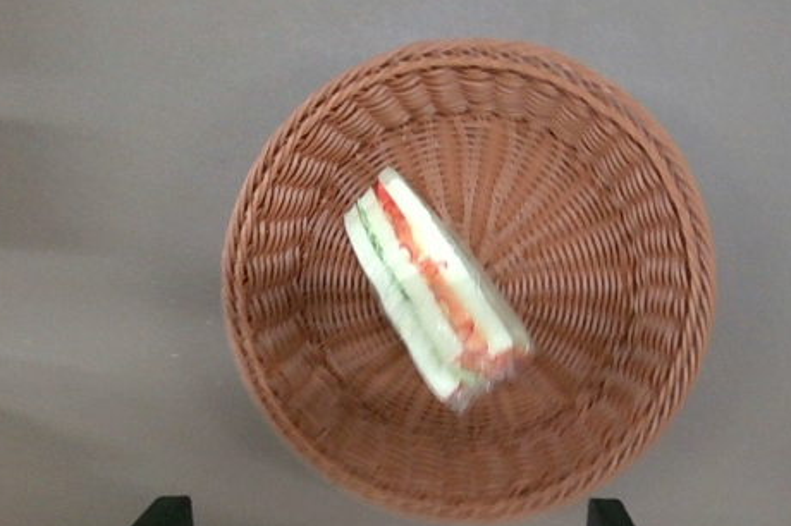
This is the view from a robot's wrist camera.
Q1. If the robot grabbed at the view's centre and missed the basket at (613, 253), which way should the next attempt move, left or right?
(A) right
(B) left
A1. A

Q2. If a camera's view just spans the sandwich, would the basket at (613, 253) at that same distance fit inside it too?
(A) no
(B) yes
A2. A

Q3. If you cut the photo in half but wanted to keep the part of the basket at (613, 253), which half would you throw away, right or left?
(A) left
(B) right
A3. A

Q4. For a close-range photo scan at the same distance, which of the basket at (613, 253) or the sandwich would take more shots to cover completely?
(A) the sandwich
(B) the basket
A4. B

